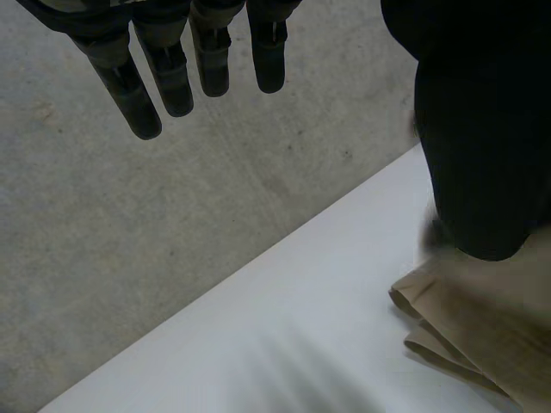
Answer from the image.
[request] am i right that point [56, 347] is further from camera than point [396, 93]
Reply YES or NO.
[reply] NO
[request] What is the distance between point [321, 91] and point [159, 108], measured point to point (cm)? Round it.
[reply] roughly 33 centimeters
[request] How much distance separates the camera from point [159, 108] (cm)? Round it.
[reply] roughly 60 centimeters
